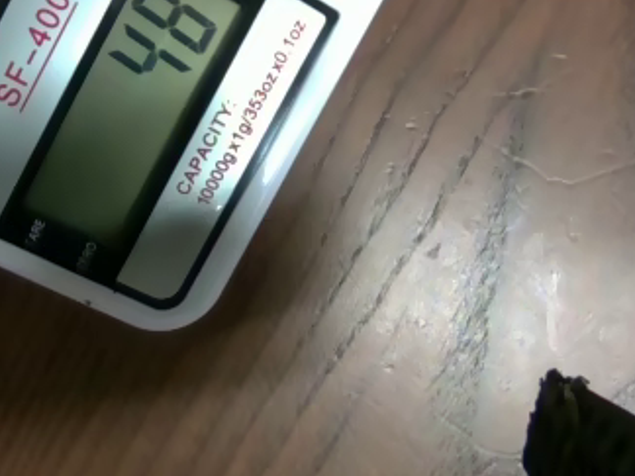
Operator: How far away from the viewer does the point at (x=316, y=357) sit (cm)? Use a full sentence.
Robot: Seen from the camera, the point at (x=316, y=357) lies at a depth of 15.4 centimeters.
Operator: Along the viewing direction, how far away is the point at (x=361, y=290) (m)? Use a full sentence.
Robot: The z-distance from the camera to the point at (x=361, y=290) is 0.154 meters.
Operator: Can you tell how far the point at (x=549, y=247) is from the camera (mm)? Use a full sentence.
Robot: From the lens, the point at (x=549, y=247) is about 161 millimeters away.
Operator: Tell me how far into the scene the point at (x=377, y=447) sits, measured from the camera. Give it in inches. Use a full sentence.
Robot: The range from the camera to the point at (x=377, y=447) is 6.4 inches.
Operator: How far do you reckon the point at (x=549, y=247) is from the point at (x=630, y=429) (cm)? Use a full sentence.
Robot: As the crow flies, the point at (x=549, y=247) to the point at (x=630, y=429) is 8.1 centimeters.
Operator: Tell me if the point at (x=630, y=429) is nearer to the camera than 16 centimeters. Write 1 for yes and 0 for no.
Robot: 1
